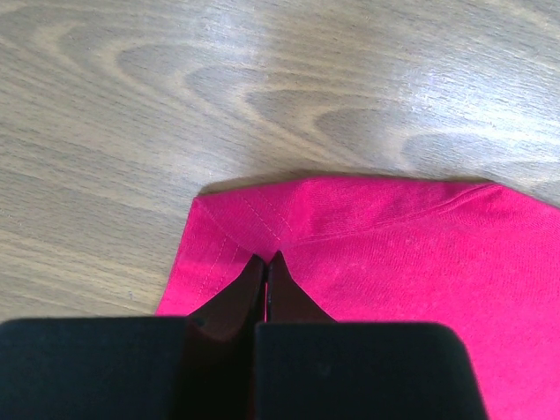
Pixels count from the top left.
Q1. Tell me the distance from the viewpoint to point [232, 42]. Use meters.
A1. ~0.124 meters.

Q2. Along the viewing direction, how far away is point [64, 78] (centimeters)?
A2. ~13.1 centimeters.

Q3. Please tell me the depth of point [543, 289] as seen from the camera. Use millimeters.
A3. ~154 millimeters.

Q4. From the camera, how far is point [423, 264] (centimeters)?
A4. ~15.2 centimeters.

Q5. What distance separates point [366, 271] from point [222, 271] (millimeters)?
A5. ~66 millimeters.

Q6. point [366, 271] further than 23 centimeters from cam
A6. Nope.

